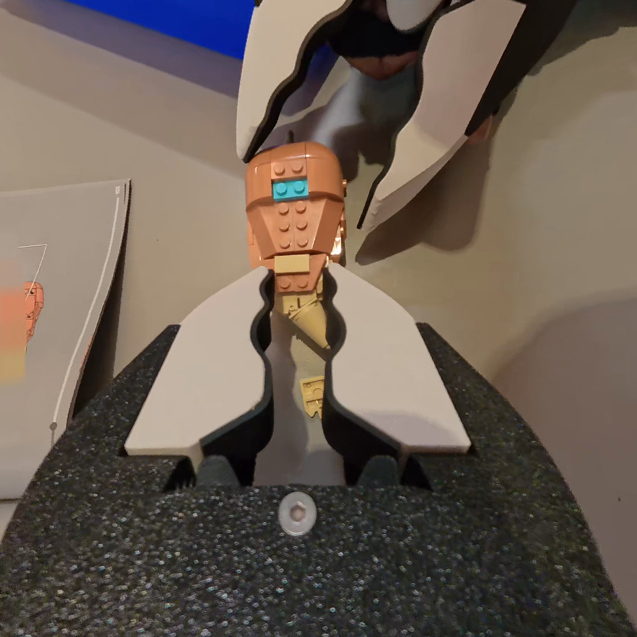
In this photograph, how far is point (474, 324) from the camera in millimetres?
174

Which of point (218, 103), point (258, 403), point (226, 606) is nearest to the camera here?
point (226, 606)

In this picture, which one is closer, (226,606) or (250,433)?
(226,606)

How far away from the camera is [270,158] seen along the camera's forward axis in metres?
0.140

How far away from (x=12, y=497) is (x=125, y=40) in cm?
29.9

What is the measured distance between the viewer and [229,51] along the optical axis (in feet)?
0.674

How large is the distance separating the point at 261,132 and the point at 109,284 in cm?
11.6

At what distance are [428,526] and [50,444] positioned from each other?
0.163 meters

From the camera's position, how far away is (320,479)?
0.163 metres

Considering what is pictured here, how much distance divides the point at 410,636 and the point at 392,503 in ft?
0.048

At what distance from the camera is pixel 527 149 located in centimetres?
19.1

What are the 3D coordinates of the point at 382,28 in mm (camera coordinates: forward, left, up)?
(145, -30, 139)

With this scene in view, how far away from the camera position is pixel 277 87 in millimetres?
123

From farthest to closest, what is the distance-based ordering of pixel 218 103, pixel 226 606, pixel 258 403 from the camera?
pixel 218 103 → pixel 258 403 → pixel 226 606

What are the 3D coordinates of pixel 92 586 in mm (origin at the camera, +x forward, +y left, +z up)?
(44, 30, -35)

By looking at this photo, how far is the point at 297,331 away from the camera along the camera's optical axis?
0.176 m

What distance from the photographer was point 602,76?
198 mm

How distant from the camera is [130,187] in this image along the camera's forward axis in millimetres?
194

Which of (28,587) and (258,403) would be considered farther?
(258,403)

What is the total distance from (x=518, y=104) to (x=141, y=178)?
0.241 metres

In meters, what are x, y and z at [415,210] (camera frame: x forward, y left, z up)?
(0.186, -0.055, 0.064)

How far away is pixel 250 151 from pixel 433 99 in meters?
0.078
